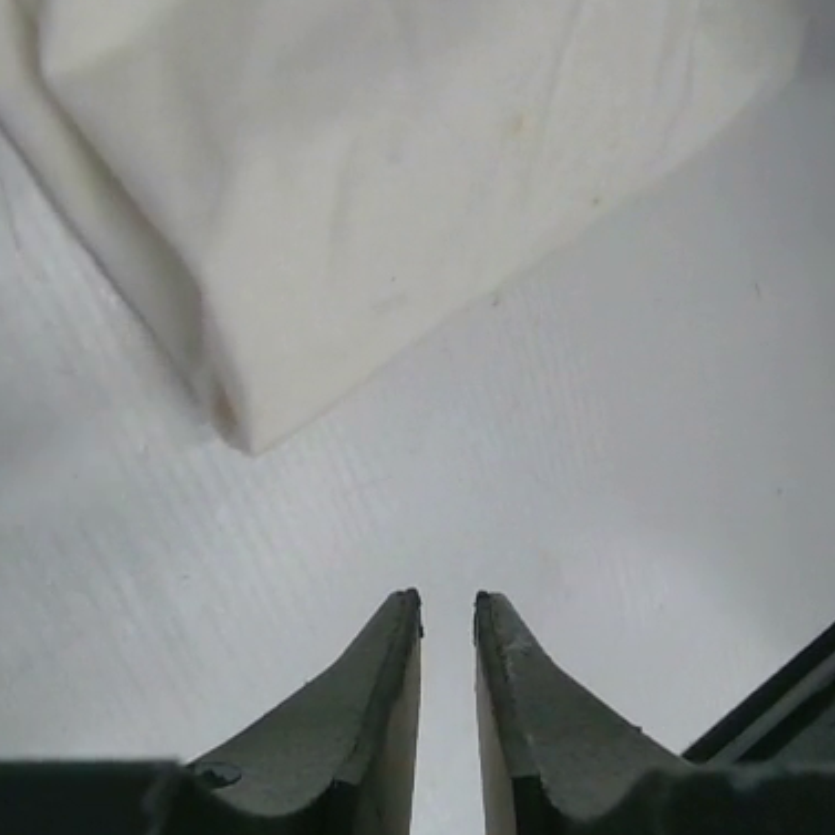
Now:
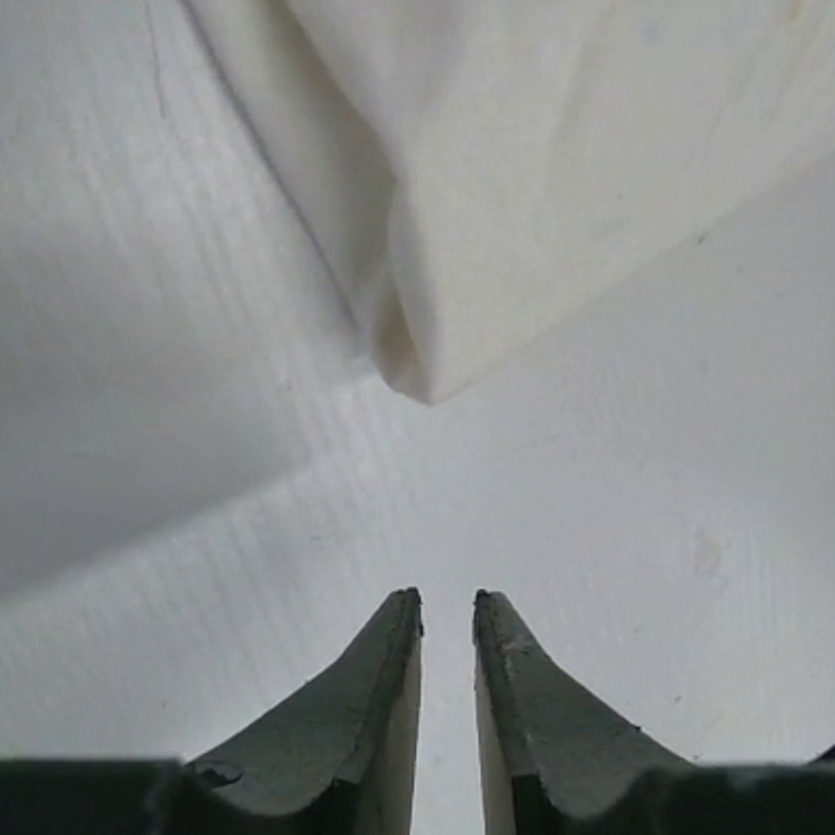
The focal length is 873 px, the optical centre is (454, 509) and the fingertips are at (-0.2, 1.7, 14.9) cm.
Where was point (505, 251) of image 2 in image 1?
[298, 332]
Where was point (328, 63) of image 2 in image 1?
[139, 203]
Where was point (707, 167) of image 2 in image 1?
[470, 249]
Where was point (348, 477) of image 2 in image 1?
[208, 523]
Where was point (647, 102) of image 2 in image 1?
[402, 207]
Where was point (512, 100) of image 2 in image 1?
[286, 219]
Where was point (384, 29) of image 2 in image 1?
[176, 177]
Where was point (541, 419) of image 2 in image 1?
[373, 462]
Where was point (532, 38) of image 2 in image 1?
[295, 172]
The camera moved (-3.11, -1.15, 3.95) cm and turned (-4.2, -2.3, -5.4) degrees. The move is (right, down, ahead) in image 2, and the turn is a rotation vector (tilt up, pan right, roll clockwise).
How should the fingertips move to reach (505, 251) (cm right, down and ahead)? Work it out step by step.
Match in image 1: (298, 332)
Lens distortion: small
Without the rotation = (298, 332) rotated by (4.2, 2.3, 5.4) degrees = (352, 253)
Shift in x = 352 − 505 = -153 px
Pixels from centre = 352 − 454 = -102 px
Depth = (focal length × move right − pixels from centre × move ahead) ÷ shift = (873 × (-3.11) − (-102) × 3.95) ÷ (-153) = (-2715.03 − (-402.9)) ÷ (-153) = -2312.13 ÷ (-153) = 15.1 cm
Right of the camera = (x − centre x) × depth ÷ focal length = (505 − 454) × 15.1 ÷ 873 = 0.9 cm
Down from the camera = (y − centre y) × depth ÷ focal length = (251 − 509) × 15.1 ÷ 873 = -4.5 cm
Offset = (right, down, depth) − fingertips = (0.9, -4.5, 15.1) − (-0.2, 1.7, 14.9) = (1.1, -6.2, 0.2) cm
Between the fingers? no
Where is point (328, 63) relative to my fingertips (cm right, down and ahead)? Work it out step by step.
Match in image 1: (139, 203)
Lens distortion: small
Without the rotation = (139, 203) rotated by (4.2, 2.3, 5.4) degrees = (203, 106)
Shift in x = 203 − 328 = -125 px
Pixels from centre = 203 − 454 = -251 px
Depth = (focal length × move right − pixels from centre × move ahead) ÷ shift = (873 × (-3.11) − (-251) × 3.95) ÷ (-125) = (-2715.03 − (-991.45)) ÷ (-125) = -1723.58 ÷ (-125) = 13.8 cm
Right of the camera = (x − centre x) × depth ÷ focal length = (328 − 454) × 13.8 ÷ 873 = -2.0 cm
Down from the camera = (y − centre y) × depth ÷ focal length = (63 − 509) × 13.8 ÷ 873 = -7.1 cm
Offset = (right, down, depth) − fingertips = (-2.0, -7.1, 13.8) − (-0.2, 1.7, 14.9) = (-1.8, -8.8, -1.1) cm
Between the fingers? no
